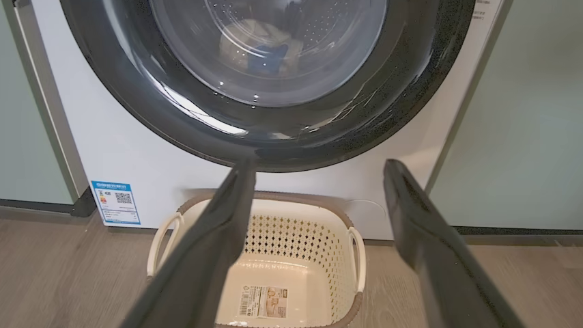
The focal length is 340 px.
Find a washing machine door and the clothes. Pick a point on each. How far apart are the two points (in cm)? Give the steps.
Washing machine door: at (431, 18), depth ≈ 39.3 cm
Clothes: at (259, 49), depth ≈ 46.7 cm
Offset across the image ≈ 21.6 cm
Depth offset = 46.7 − 39.3 = 7.4 cm
Distance = √(offset across the image² + depth offset²) = √(21.6² + 7.4²) = 22.8 cm
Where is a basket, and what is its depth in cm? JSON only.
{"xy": [300, 233], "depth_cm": 61.5}
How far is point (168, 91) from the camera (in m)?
0.450
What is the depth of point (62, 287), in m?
0.565
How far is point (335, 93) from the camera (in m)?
0.464
